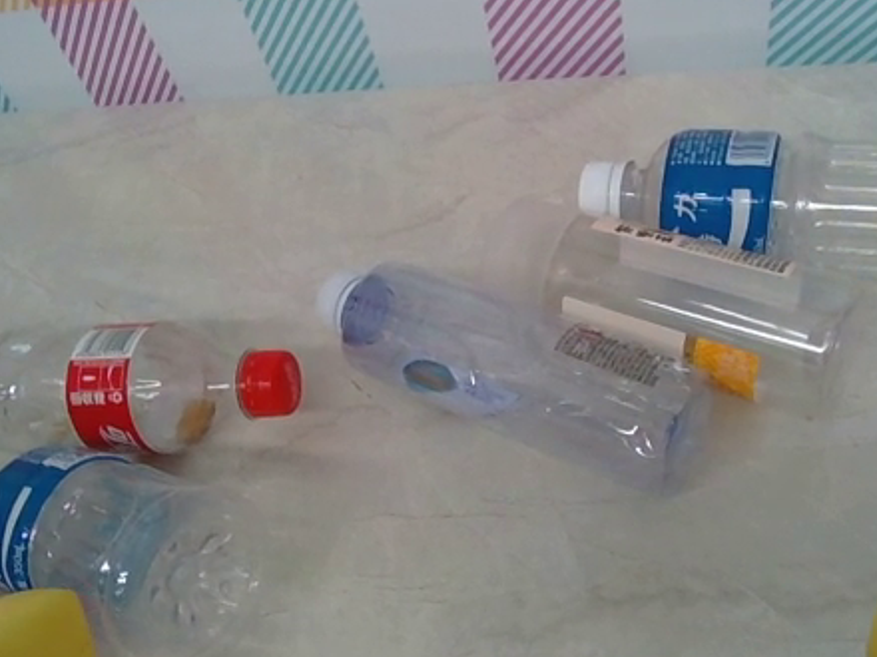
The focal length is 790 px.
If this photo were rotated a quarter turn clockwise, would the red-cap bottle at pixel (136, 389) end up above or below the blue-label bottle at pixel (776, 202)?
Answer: above
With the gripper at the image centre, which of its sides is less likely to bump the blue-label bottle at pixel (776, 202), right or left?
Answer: left
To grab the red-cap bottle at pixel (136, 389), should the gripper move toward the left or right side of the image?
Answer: left
